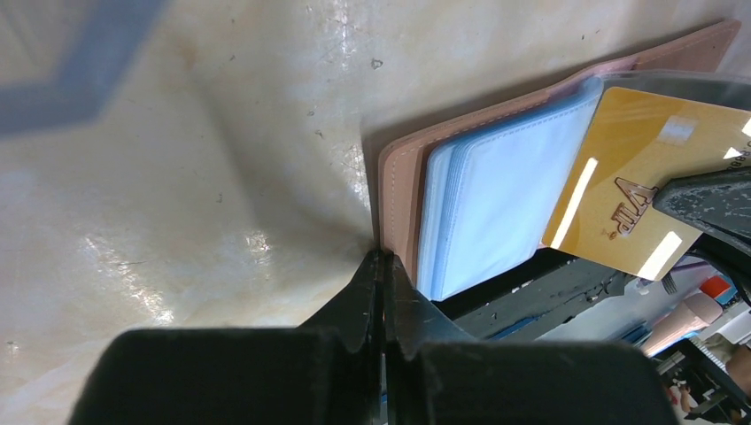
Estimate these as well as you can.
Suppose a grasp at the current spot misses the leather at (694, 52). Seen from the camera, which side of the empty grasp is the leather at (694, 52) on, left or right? right
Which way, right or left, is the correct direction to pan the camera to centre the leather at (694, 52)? right
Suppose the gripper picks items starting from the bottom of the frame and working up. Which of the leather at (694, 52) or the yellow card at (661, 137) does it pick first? the yellow card
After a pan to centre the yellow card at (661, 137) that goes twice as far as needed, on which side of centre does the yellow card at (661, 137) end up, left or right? left
